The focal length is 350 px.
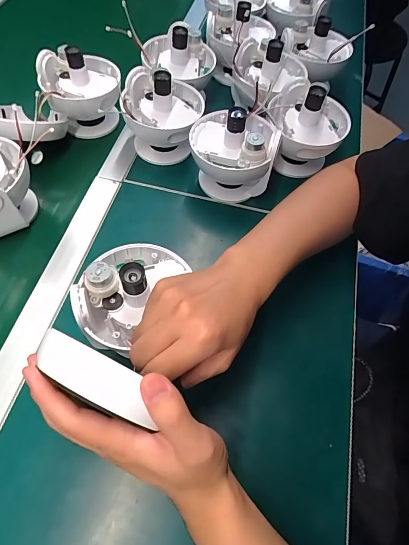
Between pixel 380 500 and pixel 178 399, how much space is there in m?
0.33

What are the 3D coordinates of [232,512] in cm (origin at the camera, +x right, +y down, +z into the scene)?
(2.0, 17.4, 25.4)

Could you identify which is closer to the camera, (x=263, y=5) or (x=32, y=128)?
(x=32, y=128)

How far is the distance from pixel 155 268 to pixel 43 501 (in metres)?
0.25

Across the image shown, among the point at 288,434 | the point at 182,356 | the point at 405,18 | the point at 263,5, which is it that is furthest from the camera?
the point at 405,18

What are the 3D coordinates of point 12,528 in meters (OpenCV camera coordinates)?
(-0.173, 0.232, 0.316)

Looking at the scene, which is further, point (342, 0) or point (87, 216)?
point (342, 0)

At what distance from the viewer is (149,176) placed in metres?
0.53

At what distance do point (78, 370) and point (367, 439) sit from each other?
0.39 m

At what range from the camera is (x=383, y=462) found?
413 mm

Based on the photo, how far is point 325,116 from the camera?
506mm

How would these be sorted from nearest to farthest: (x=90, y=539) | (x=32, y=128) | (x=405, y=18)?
(x=90, y=539) → (x=32, y=128) → (x=405, y=18)

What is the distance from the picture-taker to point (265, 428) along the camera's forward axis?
366 mm

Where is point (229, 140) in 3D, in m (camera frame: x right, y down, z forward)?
(0.032, -0.172, 0.455)

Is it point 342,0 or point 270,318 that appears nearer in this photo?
point 270,318

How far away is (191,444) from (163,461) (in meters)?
0.03

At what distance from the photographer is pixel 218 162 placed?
0.46 metres

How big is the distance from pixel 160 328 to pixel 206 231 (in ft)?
0.79

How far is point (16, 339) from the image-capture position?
1.337ft

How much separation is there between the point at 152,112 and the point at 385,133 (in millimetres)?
629

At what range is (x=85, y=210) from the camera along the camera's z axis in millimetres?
510

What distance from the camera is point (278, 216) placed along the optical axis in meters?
0.38

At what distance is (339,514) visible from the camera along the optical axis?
33.3 centimetres
